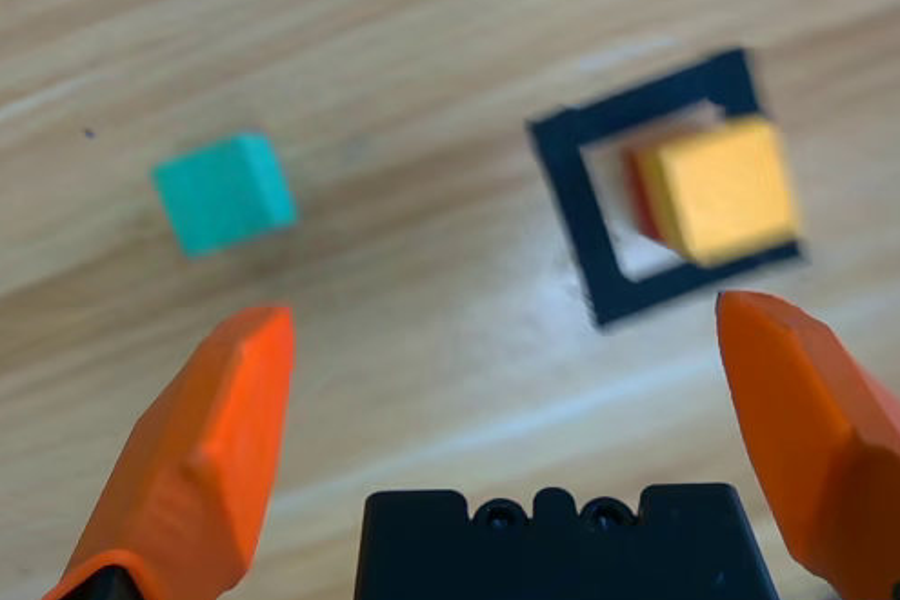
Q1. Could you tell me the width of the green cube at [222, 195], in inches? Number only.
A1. 2.0

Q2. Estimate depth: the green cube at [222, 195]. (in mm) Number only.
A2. 287

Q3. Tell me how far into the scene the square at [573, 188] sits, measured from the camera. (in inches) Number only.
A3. 12.8

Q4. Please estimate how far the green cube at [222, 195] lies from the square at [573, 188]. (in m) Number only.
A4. 0.152

